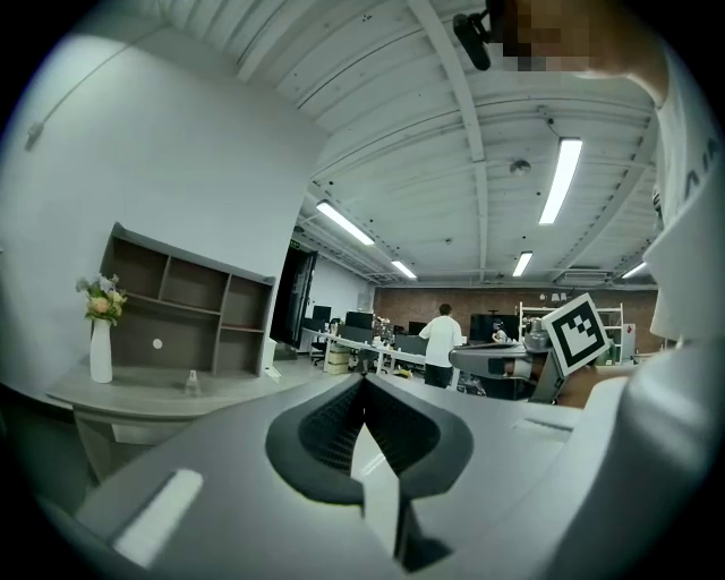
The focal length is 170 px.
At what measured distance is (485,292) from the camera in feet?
14.079

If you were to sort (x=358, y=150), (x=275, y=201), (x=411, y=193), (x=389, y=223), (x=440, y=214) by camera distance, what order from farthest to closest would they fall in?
(x=389, y=223)
(x=440, y=214)
(x=411, y=193)
(x=358, y=150)
(x=275, y=201)

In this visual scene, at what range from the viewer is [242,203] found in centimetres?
84.9

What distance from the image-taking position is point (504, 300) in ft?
13.036

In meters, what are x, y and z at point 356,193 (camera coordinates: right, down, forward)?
(-0.065, -1.397, 2.264)

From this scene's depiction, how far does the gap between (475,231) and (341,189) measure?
7.641 ft

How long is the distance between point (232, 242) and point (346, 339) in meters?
2.572

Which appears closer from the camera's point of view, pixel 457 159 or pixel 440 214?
pixel 457 159

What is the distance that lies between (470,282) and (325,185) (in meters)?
4.603

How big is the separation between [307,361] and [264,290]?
324.0cm

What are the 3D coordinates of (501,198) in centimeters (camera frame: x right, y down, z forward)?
(184.1, -119.9, 170.6)

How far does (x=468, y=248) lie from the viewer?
315.9 centimetres

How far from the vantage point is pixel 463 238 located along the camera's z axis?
9.408 ft

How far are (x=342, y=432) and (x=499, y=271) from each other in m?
5.094

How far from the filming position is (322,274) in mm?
4538

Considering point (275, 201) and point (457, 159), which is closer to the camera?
point (275, 201)

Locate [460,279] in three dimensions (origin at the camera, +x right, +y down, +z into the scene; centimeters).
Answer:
(297.2, -32.1, 466.8)

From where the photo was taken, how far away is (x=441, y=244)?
3238 mm

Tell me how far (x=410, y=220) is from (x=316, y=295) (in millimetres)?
2937

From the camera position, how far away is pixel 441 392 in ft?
0.250

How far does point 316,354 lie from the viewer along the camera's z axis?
4.148 metres

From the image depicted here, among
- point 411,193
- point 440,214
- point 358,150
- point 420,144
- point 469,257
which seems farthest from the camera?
point 469,257
